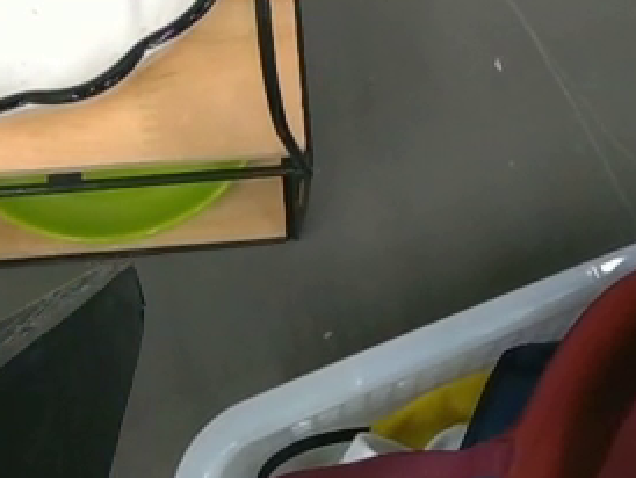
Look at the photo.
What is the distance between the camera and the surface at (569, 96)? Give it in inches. 18 inches
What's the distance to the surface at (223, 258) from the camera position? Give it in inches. 17 inches
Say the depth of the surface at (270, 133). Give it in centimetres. 27 centimetres
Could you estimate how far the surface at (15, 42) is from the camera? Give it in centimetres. 24 centimetres
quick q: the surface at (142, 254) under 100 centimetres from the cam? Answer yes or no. yes
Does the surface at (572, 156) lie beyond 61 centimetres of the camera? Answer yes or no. no
